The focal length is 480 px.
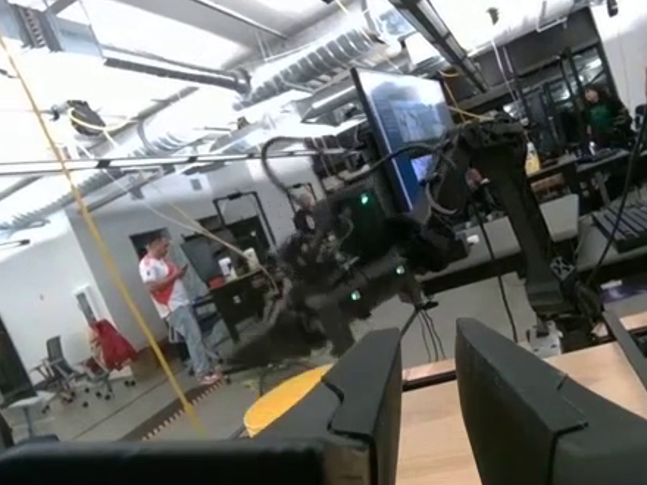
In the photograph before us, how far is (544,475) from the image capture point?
57mm

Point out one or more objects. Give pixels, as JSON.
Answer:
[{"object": "yellow bowl", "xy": [288, 403]}]

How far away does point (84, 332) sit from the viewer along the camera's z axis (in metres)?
4.79

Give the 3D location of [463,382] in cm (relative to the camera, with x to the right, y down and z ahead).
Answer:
(2.8, 2.8, 9.2)

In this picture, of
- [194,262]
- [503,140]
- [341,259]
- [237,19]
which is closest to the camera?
[341,259]

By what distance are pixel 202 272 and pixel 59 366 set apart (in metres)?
1.52

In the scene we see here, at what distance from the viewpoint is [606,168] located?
3.23 meters

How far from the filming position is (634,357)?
0.35m

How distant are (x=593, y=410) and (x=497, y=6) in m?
5.25

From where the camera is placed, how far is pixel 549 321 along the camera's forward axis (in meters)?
0.74

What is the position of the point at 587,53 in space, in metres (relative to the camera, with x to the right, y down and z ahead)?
(2.619, -1.882, 4.472)

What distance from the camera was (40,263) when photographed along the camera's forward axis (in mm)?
4751

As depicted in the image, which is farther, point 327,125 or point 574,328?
point 327,125

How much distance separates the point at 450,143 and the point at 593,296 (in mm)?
332

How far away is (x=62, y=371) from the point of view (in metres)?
4.62

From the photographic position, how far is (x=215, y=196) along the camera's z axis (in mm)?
5225

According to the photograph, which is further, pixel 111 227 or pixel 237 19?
pixel 111 227

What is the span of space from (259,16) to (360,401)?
4.43 metres
